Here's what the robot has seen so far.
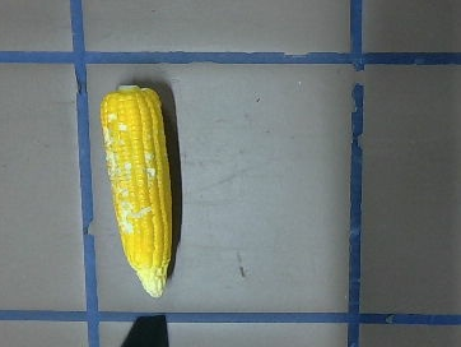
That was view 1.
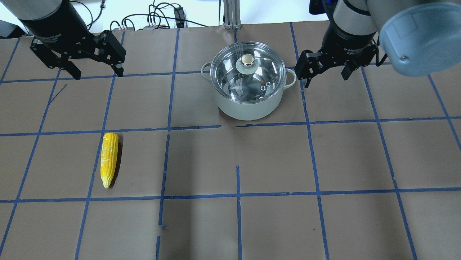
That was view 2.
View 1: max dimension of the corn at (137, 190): 0.184 m
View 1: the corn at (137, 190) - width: 0.047 m
